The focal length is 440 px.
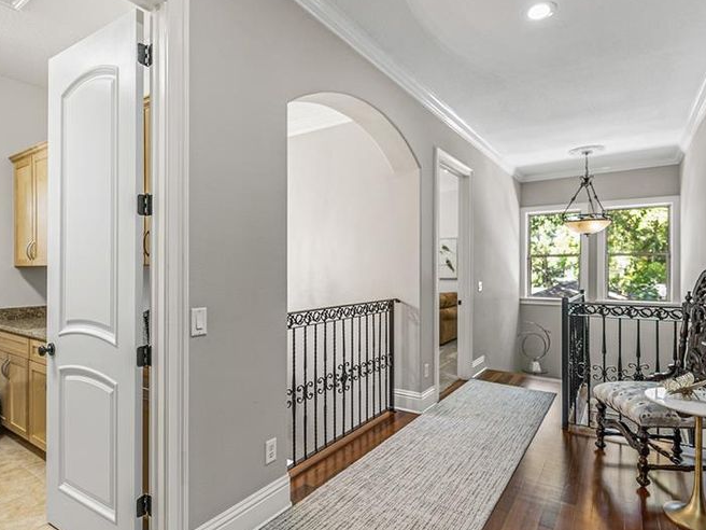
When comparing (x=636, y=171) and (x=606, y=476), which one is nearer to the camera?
(x=606, y=476)

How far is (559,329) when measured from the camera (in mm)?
6453

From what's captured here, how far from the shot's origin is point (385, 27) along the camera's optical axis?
2797 mm

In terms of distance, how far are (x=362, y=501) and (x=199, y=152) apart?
1963 millimetres

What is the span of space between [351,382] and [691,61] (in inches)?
136

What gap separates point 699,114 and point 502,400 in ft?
10.6

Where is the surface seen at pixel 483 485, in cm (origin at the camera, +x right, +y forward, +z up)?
(76, 256, -129)

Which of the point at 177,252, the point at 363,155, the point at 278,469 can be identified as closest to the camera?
the point at 177,252

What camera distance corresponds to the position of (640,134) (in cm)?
490

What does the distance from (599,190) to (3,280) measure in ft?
22.9

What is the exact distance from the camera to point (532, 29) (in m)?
2.80

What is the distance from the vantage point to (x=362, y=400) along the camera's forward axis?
400 cm

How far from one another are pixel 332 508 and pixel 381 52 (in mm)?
2894

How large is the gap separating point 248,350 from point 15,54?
9.79 feet

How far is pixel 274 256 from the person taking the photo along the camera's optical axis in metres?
2.25

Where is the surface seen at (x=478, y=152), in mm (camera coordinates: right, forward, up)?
(1461, 5153, 1302)

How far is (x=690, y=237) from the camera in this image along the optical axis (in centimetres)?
483

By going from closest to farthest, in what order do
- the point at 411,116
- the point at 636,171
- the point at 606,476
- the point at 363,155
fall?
the point at 606,476
the point at 411,116
the point at 363,155
the point at 636,171

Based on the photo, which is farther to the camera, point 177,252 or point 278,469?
point 278,469

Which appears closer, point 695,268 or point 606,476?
point 606,476

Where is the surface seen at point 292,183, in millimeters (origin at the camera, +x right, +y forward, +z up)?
(-688, 5019, 914)

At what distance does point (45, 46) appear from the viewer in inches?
123

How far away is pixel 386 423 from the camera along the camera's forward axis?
3587 mm
